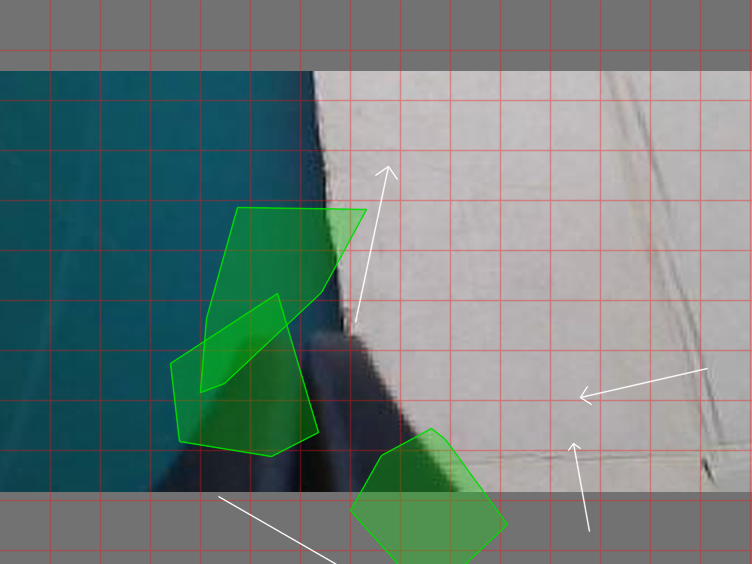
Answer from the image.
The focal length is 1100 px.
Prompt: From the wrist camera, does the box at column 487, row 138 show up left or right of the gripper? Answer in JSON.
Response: {"value": "right"}

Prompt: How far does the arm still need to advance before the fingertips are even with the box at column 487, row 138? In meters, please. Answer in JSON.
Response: {"value_m": 0.239}

